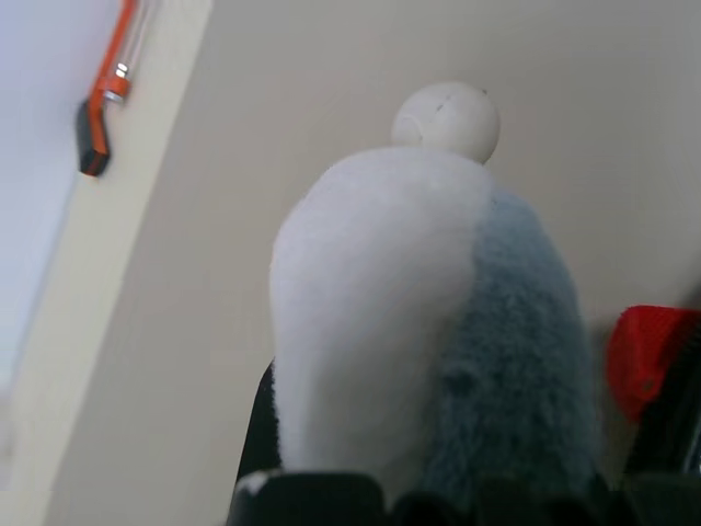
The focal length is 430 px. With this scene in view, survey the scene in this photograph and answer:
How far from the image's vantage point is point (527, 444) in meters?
0.069

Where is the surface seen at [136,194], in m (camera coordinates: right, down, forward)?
(-0.194, -0.064, 0.391)

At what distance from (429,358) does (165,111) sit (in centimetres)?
38.8

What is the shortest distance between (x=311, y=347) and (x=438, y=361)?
23 millimetres

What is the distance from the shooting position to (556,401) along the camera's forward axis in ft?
0.244

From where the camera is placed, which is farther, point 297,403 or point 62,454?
point 62,454

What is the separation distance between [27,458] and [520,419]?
545mm

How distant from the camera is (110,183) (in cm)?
45.0

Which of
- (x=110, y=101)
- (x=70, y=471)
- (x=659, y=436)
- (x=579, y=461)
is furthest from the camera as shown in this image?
(x=110, y=101)

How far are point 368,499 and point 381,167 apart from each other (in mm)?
63

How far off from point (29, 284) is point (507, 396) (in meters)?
0.661

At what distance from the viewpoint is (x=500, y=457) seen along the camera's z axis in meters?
0.069

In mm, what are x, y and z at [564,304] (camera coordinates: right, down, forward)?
(42, 8, 85)

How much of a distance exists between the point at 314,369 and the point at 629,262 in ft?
0.298

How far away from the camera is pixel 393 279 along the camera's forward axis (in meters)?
0.079

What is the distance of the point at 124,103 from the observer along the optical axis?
0.475m

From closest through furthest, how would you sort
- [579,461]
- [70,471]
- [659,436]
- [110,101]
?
[579,461] → [659,436] → [70,471] → [110,101]

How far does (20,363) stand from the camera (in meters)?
0.544

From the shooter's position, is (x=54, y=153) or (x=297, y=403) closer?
(x=297, y=403)

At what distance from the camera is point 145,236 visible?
1.161 ft

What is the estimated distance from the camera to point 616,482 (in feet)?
0.311

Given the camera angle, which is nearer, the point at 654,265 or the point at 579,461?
the point at 579,461

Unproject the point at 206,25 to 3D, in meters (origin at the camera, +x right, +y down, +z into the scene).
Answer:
(-0.123, -0.205, 0.366)
